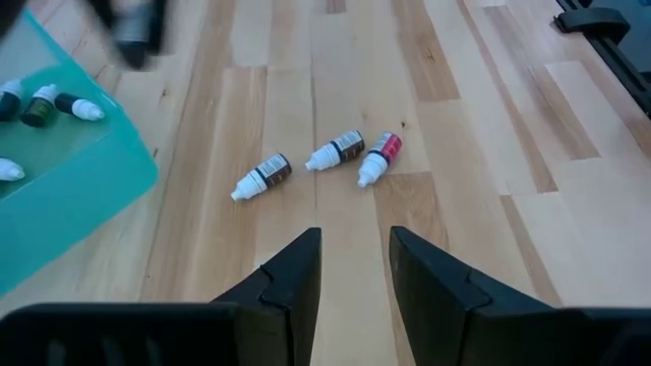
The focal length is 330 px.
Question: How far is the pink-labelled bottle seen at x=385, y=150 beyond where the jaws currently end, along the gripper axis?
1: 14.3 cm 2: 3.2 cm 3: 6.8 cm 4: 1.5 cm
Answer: 1

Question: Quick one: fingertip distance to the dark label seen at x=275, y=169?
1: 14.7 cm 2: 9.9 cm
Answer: 1

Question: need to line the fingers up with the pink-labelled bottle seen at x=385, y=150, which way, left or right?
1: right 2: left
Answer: 1

